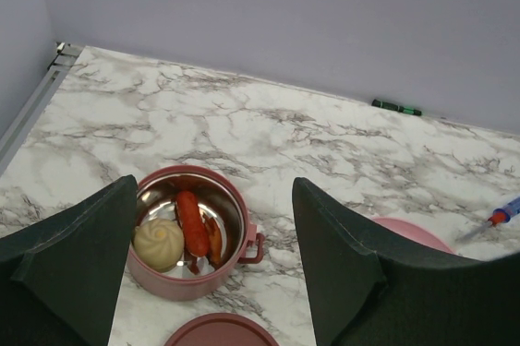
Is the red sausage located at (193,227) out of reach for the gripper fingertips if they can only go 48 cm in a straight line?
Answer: No.
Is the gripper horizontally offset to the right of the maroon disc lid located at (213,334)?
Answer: Yes.
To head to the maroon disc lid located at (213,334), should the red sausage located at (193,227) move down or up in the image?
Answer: Down.
